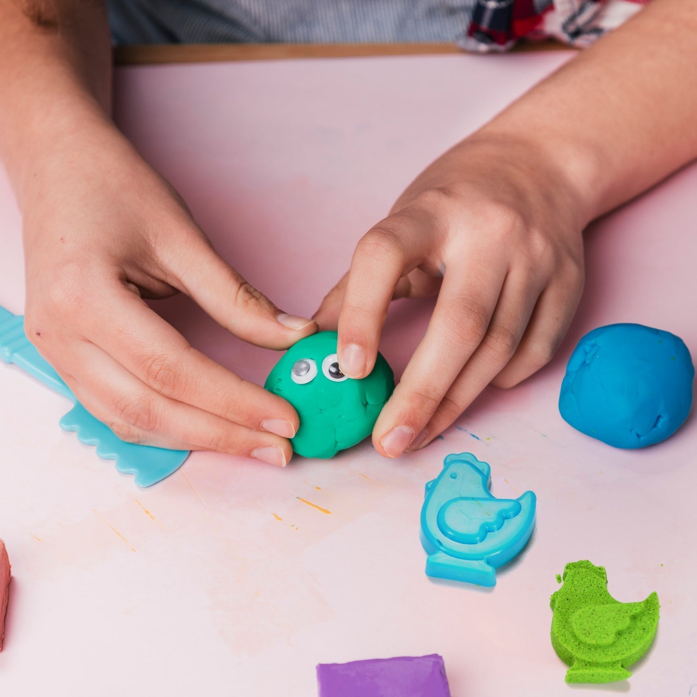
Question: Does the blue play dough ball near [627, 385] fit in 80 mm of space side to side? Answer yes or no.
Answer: Yes

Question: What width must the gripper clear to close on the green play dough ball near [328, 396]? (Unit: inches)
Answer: The span of the green play dough ball near [328, 396] from edge to edge is 1.9 in.

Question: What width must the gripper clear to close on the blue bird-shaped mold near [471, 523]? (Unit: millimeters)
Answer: A gripper closing on the blue bird-shaped mold near [471, 523] needs an opening of about 42 mm.

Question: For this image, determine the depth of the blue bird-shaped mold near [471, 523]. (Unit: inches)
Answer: The camera is separated from the blue bird-shaped mold near [471, 523] by 16.3 in.

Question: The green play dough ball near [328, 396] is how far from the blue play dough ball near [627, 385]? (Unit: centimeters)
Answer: The real-world distance between the blue play dough ball near [627, 385] and the green play dough ball near [328, 396] is approximately 11.6 cm.

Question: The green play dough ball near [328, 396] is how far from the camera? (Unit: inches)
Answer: Along the camera's viewing axis, the green play dough ball near [328, 396] is 17.1 in out.

